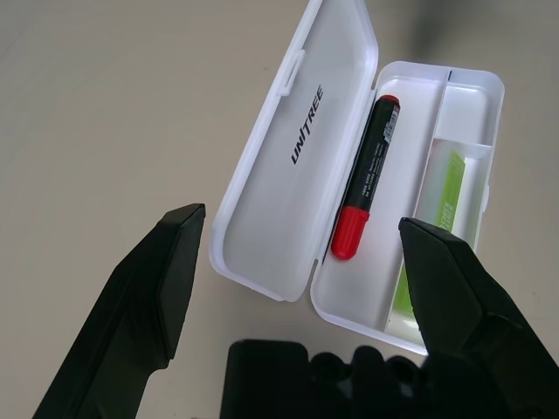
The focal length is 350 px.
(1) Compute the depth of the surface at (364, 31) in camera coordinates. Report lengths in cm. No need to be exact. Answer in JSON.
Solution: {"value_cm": 24}
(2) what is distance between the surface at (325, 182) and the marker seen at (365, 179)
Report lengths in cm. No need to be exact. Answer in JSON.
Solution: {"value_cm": 3}
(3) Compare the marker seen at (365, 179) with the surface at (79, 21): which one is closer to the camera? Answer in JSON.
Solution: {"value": "marker seen at (365, 179)"}
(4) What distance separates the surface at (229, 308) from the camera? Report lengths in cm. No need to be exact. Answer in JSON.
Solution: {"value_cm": 23}
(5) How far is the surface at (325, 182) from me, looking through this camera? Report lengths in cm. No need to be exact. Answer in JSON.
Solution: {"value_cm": 23}
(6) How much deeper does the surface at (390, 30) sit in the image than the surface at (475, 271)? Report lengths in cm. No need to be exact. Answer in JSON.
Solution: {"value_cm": 21}
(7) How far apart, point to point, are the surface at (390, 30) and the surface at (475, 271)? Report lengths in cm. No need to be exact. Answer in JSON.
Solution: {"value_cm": 27}
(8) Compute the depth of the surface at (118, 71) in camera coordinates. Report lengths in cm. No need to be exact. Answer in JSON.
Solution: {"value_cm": 35}
